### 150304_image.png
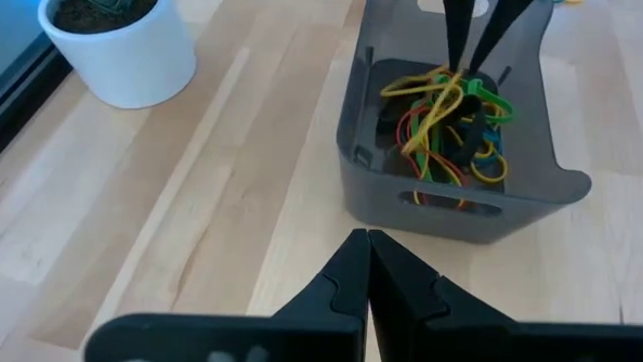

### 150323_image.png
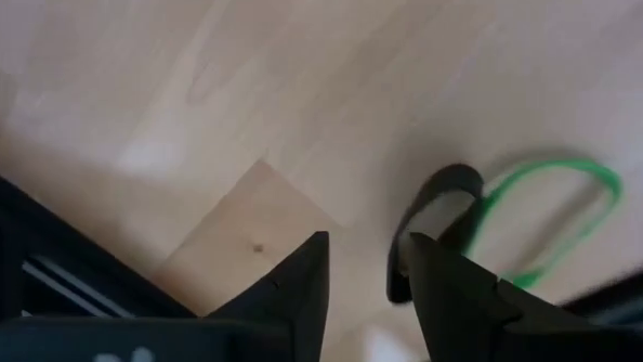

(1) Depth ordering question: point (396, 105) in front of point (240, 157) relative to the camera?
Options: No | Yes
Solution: Yes
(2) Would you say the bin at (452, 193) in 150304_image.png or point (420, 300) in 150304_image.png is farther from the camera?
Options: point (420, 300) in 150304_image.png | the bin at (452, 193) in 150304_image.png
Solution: the bin at (452, 193) in 150304_image.png
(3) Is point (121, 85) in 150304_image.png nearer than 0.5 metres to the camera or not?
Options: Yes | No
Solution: Yes
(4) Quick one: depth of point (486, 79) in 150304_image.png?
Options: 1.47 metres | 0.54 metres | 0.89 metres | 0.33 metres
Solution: 0.33 metres
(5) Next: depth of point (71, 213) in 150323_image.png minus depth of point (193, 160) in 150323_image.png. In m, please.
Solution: 0.03 metres
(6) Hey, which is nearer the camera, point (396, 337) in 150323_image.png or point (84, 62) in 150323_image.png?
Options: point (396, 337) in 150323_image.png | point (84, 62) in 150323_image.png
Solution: point (84, 62) in 150323_image.png
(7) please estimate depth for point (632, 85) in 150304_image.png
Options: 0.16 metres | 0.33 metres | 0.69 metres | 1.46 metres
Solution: 0.33 metres
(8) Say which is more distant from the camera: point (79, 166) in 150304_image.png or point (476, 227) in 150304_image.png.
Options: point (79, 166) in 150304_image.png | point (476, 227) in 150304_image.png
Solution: point (79, 166) in 150304_image.png
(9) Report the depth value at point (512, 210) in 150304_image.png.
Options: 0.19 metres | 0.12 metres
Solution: 0.19 metres
